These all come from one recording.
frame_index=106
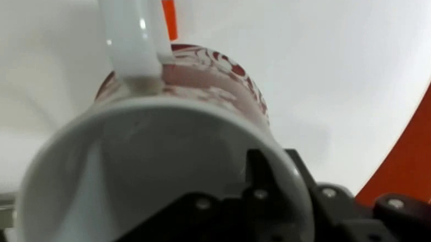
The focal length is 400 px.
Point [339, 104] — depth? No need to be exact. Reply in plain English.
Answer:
From where the picture was taken, point [339, 104] is about 280mm away.
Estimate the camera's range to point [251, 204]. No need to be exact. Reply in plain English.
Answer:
Point [251, 204] sits 121mm from the camera.
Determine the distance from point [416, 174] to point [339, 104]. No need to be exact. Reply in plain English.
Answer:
The Euclidean distance from point [416, 174] to point [339, 104] measures 454mm.
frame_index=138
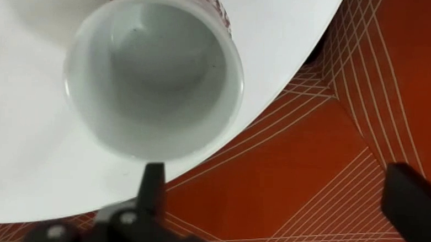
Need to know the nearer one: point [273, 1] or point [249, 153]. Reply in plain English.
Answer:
Of point [273, 1] and point [249, 153], the camera is closer to point [273, 1].
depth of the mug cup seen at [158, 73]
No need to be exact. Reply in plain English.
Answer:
The z-distance from the camera to the mug cup seen at [158, 73] is 298mm.
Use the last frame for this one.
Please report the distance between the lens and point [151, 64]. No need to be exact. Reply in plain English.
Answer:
Relative to the camera, point [151, 64] sits at a depth of 295mm.
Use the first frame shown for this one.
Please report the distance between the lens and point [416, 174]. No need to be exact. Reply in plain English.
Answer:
The camera depth at point [416, 174] is 658mm.
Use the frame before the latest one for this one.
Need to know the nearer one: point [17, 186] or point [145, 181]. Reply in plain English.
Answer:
For point [17, 186] versus point [145, 181], closer to the camera is point [145, 181].
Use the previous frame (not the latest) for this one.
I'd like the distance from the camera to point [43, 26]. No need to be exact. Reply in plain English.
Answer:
Relative to the camera, point [43, 26] sits at a depth of 237mm.
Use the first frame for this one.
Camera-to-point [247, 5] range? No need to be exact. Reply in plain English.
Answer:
Point [247, 5] is at a depth of 247mm.
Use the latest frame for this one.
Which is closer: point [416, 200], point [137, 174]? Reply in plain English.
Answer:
Comparing how far point [416, 200] and point [137, 174] are from the camera, the nearer is point [416, 200].
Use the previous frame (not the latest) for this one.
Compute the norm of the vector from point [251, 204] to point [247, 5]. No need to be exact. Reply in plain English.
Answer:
The segment joining point [251, 204] and point [247, 5] has a length of 157mm.
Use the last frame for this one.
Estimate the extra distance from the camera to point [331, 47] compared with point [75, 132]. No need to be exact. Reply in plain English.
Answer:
Taking point [75, 132] as the reference, point [331, 47] is farther away by 299mm.
